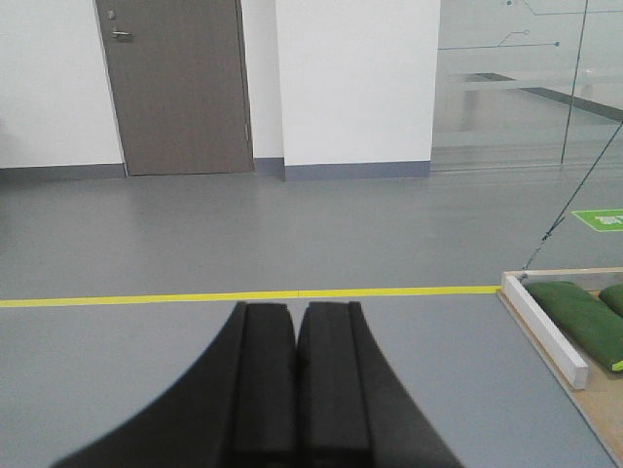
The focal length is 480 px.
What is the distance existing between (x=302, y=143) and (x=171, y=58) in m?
1.013

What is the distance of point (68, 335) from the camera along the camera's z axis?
1.686 metres

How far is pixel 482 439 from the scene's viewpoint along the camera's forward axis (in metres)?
1.199

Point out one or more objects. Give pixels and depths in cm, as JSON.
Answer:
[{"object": "grey door", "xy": [175, 88], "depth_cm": 321.1}]

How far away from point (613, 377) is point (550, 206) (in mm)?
1402

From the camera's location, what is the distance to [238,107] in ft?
10.668

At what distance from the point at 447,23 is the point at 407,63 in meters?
0.343

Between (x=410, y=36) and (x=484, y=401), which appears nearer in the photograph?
(x=484, y=401)

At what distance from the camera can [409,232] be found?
2.344m

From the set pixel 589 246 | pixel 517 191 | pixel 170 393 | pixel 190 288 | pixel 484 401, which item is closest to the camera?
pixel 170 393

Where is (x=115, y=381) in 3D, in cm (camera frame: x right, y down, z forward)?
(-55.1, 50.2, 145.3)

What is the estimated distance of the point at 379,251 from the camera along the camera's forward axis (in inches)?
85.67

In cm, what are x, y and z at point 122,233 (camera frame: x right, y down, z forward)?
(-91.7, 10.2, 250.0)

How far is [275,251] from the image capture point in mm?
2225

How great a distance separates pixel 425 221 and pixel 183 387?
244.9 centimetres

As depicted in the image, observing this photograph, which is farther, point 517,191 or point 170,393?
point 517,191

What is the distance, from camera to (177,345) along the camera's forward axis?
1.602 metres

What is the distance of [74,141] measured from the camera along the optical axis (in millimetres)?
3349
